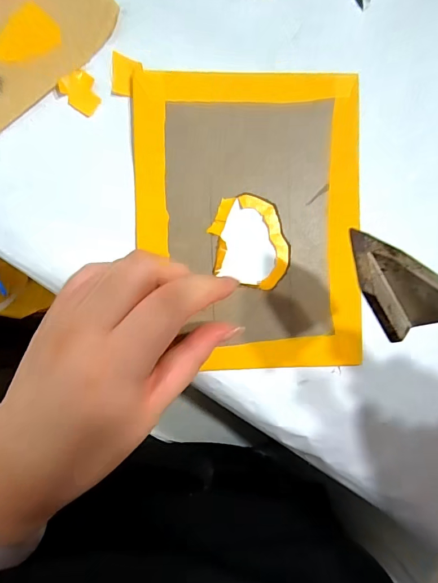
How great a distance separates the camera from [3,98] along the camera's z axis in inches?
9.77

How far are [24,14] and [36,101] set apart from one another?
0.056 metres

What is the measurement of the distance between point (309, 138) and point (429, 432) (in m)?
0.218

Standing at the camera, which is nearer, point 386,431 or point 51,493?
point 51,493

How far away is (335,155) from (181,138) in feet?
0.338

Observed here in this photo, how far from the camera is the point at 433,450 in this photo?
0.892 feet

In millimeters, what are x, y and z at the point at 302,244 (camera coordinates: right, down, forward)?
(56, -31, 261)

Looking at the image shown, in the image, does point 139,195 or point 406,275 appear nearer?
point 406,275

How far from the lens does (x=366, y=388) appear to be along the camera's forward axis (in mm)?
268

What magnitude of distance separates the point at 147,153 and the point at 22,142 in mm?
80

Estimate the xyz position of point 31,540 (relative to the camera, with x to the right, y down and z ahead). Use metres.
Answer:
(-0.099, 0.132, 0.206)

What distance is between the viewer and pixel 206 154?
0.255 meters

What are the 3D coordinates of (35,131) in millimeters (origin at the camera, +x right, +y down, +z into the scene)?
(-118, -103, 250)

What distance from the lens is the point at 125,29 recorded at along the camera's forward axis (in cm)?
25.0

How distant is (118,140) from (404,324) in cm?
20.5

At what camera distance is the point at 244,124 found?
0.255 m

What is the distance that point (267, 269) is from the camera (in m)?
0.262

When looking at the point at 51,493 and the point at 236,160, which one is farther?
the point at 236,160

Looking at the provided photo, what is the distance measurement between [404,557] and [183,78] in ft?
1.577

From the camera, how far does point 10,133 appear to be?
0.812 feet

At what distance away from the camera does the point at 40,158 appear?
0.823ft
